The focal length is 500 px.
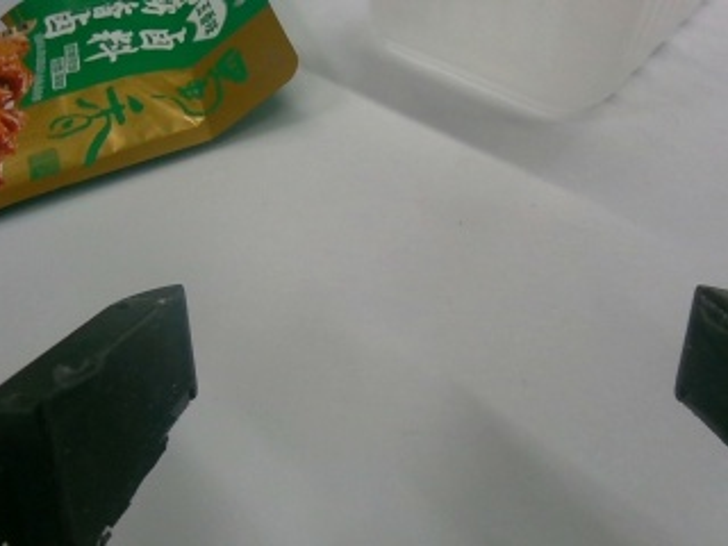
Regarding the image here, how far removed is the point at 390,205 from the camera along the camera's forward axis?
0.198 metres

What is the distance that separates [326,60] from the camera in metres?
0.261

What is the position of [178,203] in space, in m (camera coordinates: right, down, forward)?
(-0.079, -0.030, 0.215)

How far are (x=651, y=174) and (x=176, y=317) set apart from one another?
0.185 m

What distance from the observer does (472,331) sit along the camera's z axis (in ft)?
0.533

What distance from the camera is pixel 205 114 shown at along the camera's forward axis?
23.4 cm

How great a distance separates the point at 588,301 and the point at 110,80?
0.240 meters

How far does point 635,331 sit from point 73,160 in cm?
24.0

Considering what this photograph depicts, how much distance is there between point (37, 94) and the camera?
0.810ft

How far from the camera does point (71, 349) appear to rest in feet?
0.224

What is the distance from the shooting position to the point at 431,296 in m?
0.172

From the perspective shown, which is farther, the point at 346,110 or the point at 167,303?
the point at 346,110

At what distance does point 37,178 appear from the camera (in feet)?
0.742

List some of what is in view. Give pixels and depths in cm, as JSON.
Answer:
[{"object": "pouch", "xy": [103, 92], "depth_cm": 24.4}, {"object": "container", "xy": [524, 44], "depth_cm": 19.5}]

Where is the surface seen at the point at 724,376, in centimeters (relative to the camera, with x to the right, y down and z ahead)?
(5.6, 1.6, 7.3)

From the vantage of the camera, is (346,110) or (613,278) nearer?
(613,278)

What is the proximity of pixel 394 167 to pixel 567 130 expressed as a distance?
0.076 metres

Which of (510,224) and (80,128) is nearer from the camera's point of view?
(510,224)
